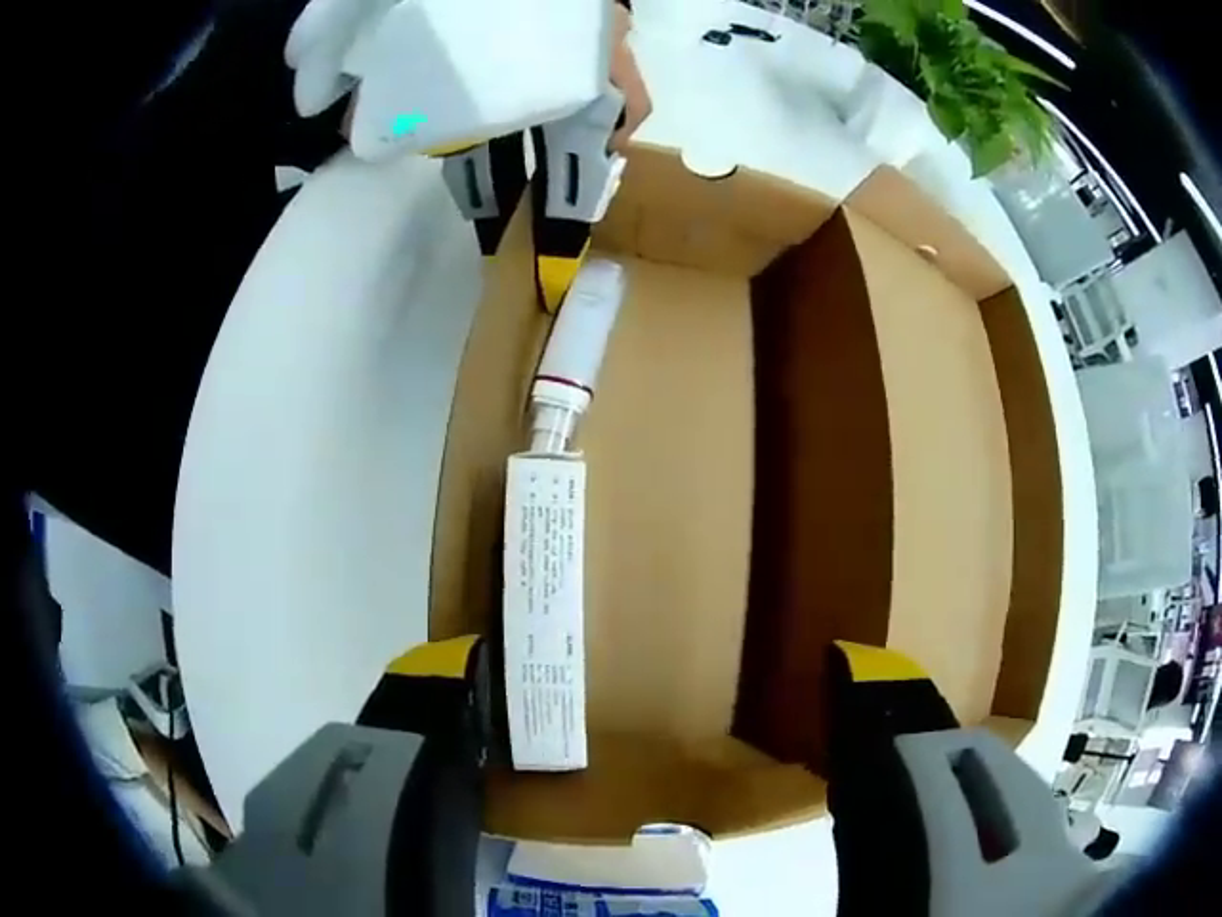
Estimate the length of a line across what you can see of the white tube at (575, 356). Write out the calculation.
Physical size ≈ 2.7 cm
Endpoints: (547, 347), (600, 365)
Apparent size = sqrt((600 - 547)^2 + (365 - 347)^2) = 56 px
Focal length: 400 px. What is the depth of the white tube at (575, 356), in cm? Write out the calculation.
Depth = focal length * physical size / apparent size = 400 * 2.7 / 56 = 19.3 cm
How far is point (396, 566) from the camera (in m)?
0.181
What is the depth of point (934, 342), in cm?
16.7
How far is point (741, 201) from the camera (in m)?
0.176
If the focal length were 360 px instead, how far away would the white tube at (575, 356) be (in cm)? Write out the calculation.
Depth = focal length * physical size / apparent size = 360 * 2.7 / 56 = 17.4 cm
